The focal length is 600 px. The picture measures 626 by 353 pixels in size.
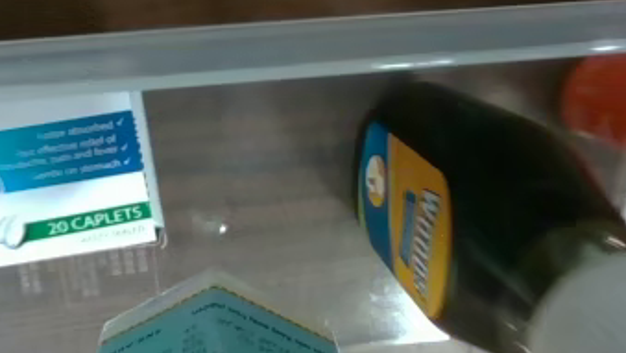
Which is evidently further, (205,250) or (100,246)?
(205,250)

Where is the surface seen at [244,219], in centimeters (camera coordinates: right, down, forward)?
(-2.2, 1.3, 18.8)

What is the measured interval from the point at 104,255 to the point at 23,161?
56 millimetres

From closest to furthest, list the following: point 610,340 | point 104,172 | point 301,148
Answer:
point 610,340
point 104,172
point 301,148

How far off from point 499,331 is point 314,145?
8.5cm

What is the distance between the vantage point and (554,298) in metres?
0.103

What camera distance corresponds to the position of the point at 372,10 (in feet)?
0.583

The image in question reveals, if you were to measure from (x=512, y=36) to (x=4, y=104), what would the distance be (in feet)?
0.476

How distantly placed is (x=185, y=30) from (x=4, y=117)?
5.8 cm

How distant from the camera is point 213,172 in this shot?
7.12 inches

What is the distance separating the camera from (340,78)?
0.182m

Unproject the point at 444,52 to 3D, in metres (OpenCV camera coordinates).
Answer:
(0.038, -0.037, 0.188)

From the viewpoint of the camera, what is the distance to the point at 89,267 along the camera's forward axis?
0.179 m

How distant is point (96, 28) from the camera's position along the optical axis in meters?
0.159

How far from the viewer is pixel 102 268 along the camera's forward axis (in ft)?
0.592

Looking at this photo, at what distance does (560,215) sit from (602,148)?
11.2cm

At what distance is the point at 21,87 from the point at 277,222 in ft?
0.297

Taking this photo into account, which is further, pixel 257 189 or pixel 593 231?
pixel 257 189

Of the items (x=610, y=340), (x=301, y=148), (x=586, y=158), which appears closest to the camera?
(x=610, y=340)

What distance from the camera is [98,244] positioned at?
14.6 cm

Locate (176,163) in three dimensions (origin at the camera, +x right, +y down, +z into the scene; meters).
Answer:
(-0.041, -0.004, 0.177)

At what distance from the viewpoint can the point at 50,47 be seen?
15.7 cm
